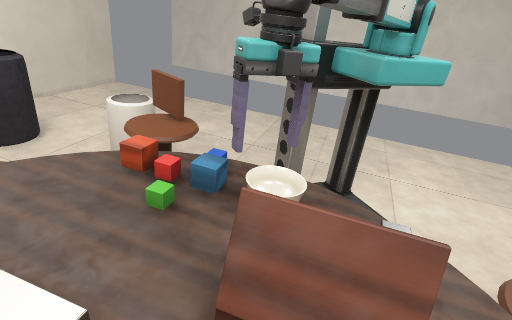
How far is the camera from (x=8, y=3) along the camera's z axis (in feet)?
8.954

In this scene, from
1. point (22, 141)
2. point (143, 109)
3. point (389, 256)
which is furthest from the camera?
point (22, 141)

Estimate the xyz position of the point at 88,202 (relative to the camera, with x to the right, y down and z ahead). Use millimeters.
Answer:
(-260, 66, 460)

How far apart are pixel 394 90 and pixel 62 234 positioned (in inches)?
199.66

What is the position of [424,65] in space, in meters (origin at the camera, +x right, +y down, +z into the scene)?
(0.564, -0.317, 0.994)

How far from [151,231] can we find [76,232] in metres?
0.096

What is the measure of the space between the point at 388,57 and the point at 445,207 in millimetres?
1638

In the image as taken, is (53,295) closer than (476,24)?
Yes

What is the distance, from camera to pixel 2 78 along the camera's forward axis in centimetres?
199.9

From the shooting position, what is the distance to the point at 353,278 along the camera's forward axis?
0.760ft

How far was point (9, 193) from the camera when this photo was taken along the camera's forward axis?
0.458 m

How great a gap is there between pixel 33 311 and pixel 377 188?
225.9 cm

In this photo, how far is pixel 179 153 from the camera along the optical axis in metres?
0.648

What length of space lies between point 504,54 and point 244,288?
5337 mm

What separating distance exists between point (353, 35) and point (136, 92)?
10.837 ft

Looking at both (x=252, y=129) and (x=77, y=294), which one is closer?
(x=77, y=294)

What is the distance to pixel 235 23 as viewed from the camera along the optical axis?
16.716 ft

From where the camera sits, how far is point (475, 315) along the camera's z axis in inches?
13.90

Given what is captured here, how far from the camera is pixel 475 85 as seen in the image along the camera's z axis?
430.1cm

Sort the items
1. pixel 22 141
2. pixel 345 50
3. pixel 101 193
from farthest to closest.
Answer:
pixel 22 141, pixel 345 50, pixel 101 193

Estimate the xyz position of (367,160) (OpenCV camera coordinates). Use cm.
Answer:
(101.1, 0.5, 269.0)

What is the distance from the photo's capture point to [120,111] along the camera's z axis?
2.023m

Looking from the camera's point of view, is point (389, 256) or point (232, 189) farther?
point (232, 189)
